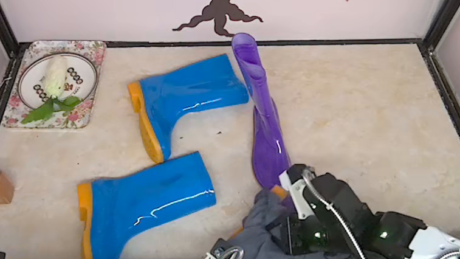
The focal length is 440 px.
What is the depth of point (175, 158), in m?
0.99
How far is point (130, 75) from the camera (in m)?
1.16
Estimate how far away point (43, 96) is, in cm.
110.2
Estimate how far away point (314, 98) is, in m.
1.12
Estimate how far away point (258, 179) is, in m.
0.95
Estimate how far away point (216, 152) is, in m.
1.01
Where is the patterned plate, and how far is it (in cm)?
(81, 78), 114.5 cm
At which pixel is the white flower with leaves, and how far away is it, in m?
(55, 70), 1.108 m
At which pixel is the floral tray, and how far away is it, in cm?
(19, 110), 108.6 cm
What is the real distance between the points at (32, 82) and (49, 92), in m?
0.07
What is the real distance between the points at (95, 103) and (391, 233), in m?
0.74
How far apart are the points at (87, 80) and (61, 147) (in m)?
0.19
